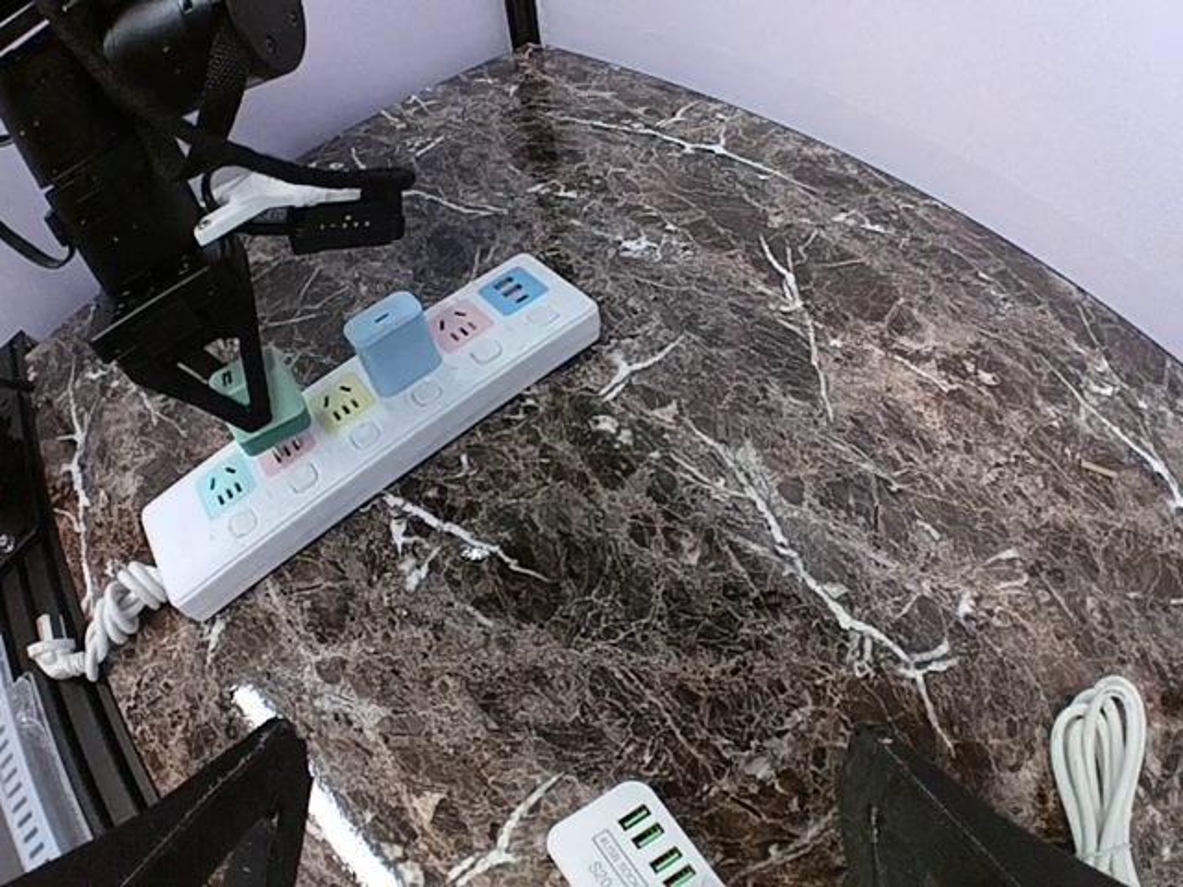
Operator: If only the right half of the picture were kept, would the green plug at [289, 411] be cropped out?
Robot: Yes
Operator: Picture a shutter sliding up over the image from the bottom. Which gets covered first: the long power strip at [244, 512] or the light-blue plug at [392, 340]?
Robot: The long power strip
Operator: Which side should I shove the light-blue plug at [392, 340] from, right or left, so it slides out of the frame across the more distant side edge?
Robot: Left
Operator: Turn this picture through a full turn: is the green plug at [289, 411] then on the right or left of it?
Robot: Left
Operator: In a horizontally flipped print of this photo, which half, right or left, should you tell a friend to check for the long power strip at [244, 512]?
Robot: Right
